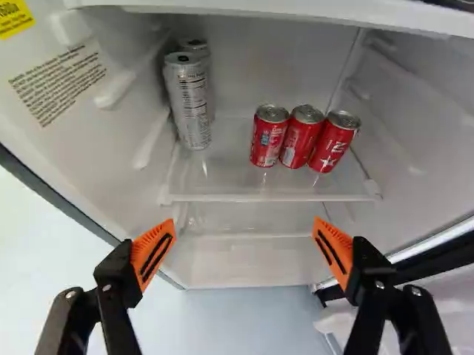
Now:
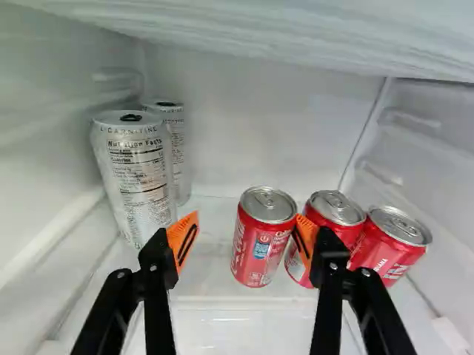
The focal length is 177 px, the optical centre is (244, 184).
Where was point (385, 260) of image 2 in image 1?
[331, 140]
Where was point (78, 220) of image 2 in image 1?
[163, 125]
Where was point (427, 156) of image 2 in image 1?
[384, 75]
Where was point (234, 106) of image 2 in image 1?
[244, 38]
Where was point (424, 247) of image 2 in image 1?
[353, 130]
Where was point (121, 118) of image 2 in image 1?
[178, 59]
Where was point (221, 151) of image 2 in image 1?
[235, 78]
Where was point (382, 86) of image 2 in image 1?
hidden
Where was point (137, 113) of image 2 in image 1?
[184, 54]
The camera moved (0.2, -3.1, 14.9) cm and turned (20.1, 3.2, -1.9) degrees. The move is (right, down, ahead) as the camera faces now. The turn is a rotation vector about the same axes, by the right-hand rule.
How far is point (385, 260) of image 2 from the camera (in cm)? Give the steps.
Match in image 1: (331, 140)
Lens distortion: small
Corrected for the turn = (331, 140) rotated by (-20.1, -3.2, 1.9) degrees = (318, 206)
Disparity in x = 318 − 385 = -67 px
Pixels from centre = 318 − 244 = 74 px
Depth = (focal length × move right − pixels from centre × move ahead) ÷ disparity = (177 × 0.2 − 74 × 14.9) ÷ (-67) = (35.4 − 1102.6) ÷ (-67) = -1067.2 ÷ (-67) = 15.9 cm
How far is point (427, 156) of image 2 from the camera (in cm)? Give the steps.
Match in image 1: (384, 75)
Lens distortion: too large to triangulate
Estimated depth ≈ 22.0 cm
